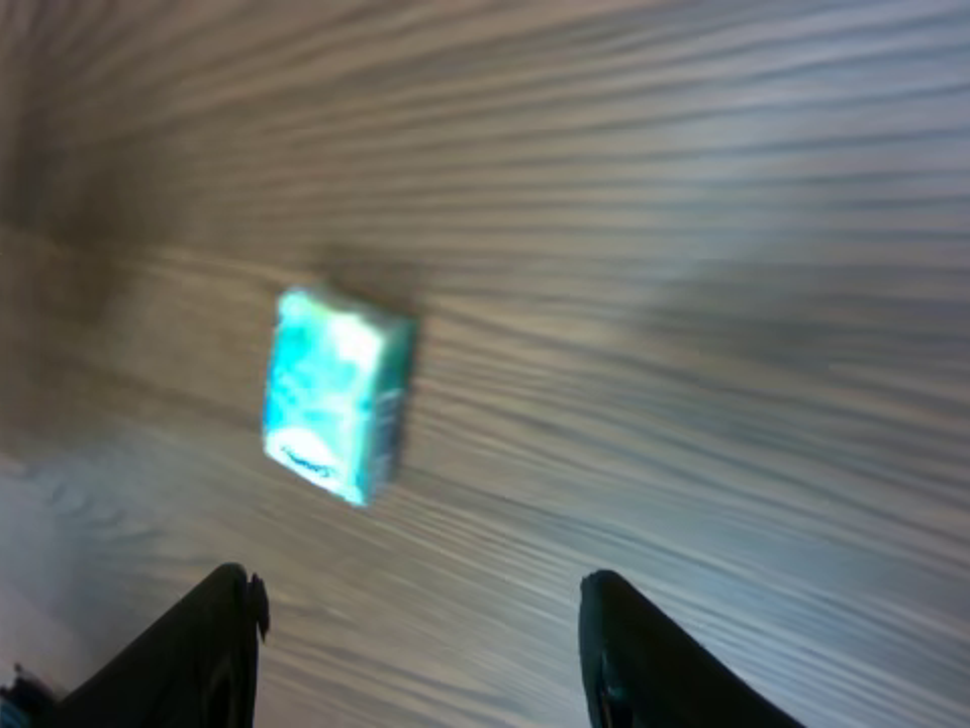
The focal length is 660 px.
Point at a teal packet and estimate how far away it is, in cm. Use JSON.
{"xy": [344, 342], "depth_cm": 23.7}
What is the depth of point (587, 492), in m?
0.23
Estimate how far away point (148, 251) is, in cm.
32.4
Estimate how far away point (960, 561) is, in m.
0.18
